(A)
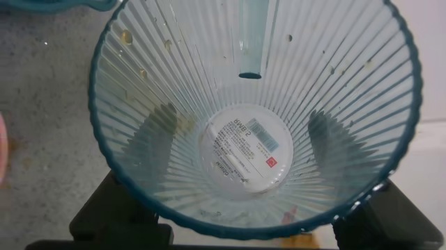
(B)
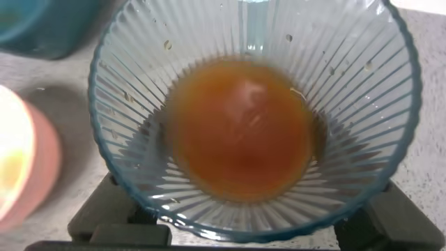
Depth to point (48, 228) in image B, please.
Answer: Approximately 23.7 cm.
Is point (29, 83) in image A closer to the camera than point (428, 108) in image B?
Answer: Yep.
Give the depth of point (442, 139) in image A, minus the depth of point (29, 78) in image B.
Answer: 4.9 cm.
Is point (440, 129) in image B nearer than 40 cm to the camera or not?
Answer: Yep.
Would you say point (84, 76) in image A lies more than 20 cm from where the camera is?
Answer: Yep.
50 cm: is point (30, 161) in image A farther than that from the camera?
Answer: Nope.
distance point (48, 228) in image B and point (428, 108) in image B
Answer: Approximately 43.7 cm.
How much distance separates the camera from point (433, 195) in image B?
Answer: Approximately 22.7 cm.
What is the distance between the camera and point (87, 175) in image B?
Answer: Approximately 25.0 cm.
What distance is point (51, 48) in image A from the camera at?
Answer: Approximately 24.0 cm.
